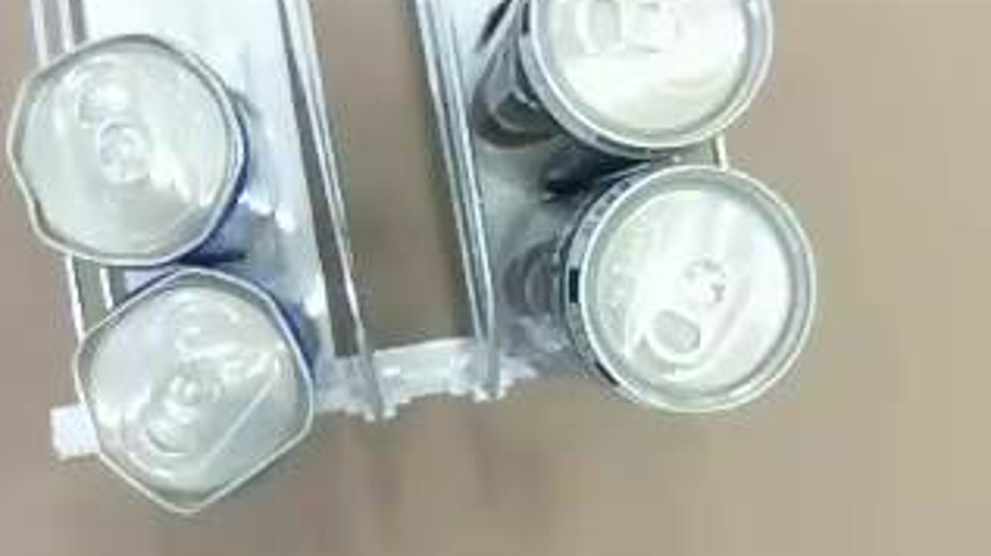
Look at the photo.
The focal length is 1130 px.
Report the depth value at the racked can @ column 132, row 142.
9.2 inches
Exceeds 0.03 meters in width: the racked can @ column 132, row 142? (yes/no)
yes
